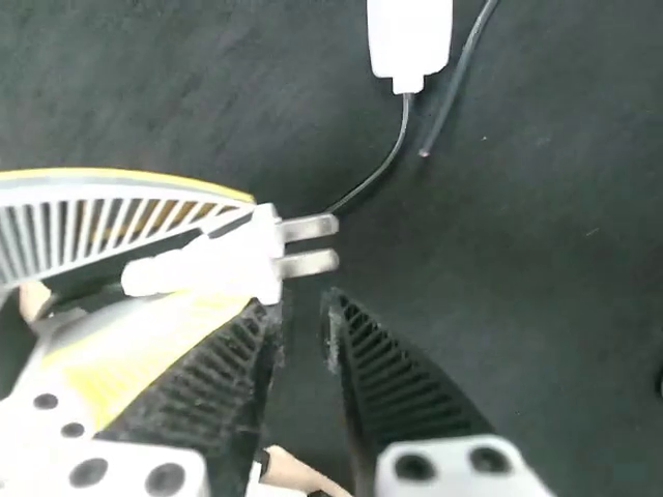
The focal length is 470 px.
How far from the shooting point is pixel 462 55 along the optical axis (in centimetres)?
21.5

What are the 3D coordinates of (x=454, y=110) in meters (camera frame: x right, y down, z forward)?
(0.061, -0.062, 0.222)

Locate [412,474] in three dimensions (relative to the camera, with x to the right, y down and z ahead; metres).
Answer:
(0.014, 0.037, 0.075)

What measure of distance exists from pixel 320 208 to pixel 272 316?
0.128m

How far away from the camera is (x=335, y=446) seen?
0.276 meters

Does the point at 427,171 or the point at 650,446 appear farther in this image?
the point at 650,446

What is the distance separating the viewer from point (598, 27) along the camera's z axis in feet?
0.694

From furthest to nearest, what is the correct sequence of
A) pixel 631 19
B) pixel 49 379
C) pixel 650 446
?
pixel 650 446 → pixel 631 19 → pixel 49 379

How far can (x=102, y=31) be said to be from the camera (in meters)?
0.214

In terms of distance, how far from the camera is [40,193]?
0.324ft

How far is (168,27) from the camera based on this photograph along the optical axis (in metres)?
0.213

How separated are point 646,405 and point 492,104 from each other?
0.196m

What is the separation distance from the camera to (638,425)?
0.273 m

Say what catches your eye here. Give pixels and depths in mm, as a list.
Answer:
- outlet socket [409, 37]: 194 mm

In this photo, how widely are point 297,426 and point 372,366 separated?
0.192 m

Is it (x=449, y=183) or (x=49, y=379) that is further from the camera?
(x=449, y=183)

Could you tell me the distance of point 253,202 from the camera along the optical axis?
4.75 inches

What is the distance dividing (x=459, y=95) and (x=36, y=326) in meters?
0.191
